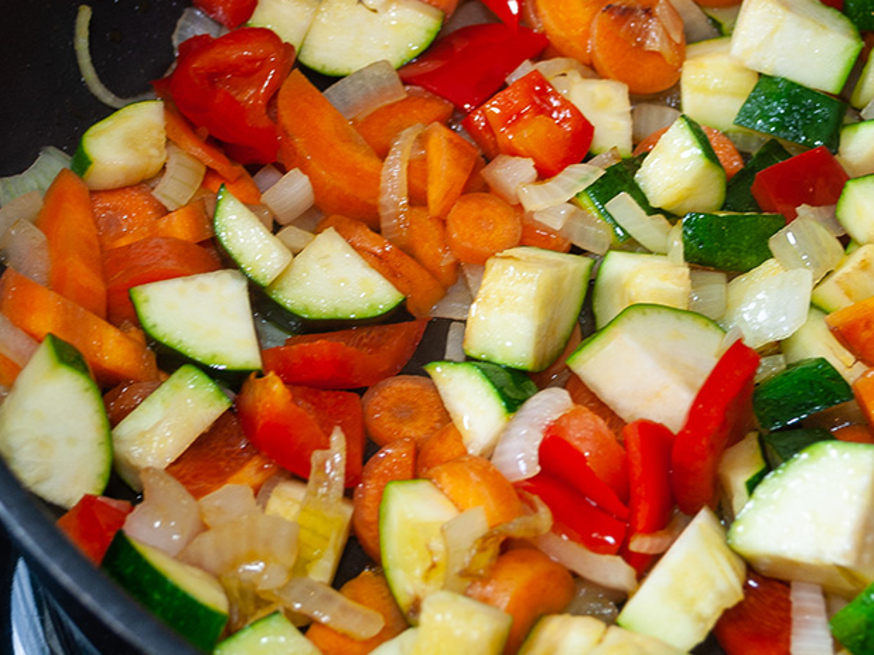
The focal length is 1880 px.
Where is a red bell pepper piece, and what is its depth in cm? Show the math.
Location: (713, 427)
Endpoints: (680, 511), (746, 344)
Span in the image = sqrt((746 - 680)^2 + (511 - 344)^2) = 180 px
Actual span ≈ 3.9 cm
Distance from the camera = focal length * actual span / span in the image = 1880 * 3.9 / 180 = 40.7 cm
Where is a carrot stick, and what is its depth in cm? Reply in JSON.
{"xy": [75, 330], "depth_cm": 41.8}
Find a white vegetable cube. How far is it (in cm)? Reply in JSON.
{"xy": [792, 33], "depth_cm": 46.8}
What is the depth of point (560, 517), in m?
0.407
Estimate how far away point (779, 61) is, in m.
0.470
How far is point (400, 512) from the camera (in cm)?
40.1
